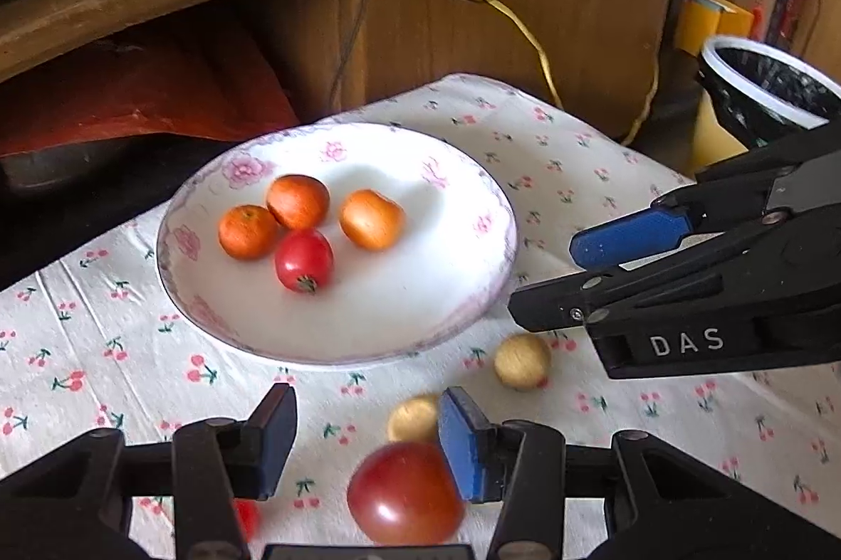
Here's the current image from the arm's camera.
the white flowered plate at pixel (436,307)-the larger red tomato at pixel (405,493) closer to camera: the larger red tomato
the red cherry tomato at pixel (303,261) width, estimated: 1 inch
viewer distance to the red cherry tomato at pixel (303,261): 10 inches
